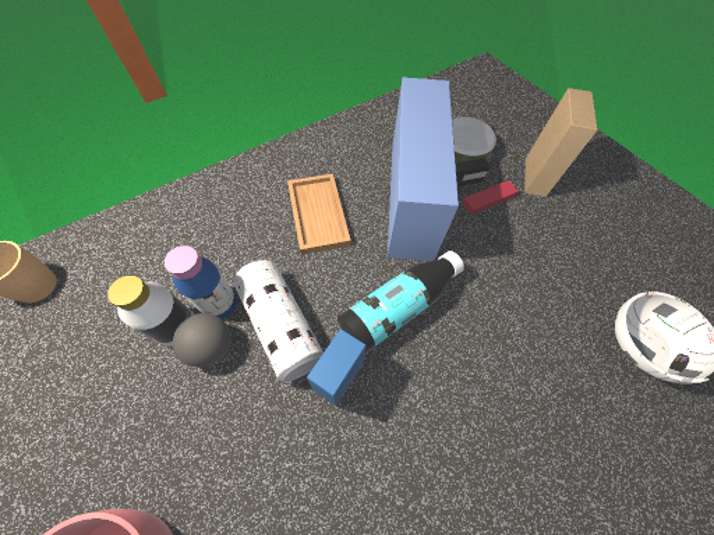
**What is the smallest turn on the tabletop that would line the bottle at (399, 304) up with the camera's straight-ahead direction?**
About 51°.

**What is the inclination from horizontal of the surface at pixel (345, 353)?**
About 0°.

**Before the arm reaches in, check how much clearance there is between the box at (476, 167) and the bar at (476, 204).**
About 2.1 centimetres.

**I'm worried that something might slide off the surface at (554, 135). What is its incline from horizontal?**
About 90°.

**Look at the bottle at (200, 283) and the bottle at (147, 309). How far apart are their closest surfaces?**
About 0.9 centimetres.

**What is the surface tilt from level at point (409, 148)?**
About 0°.

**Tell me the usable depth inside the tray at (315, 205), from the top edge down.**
About 0.8 centimetres.

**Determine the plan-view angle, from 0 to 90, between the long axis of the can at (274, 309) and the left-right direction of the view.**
About 59°.

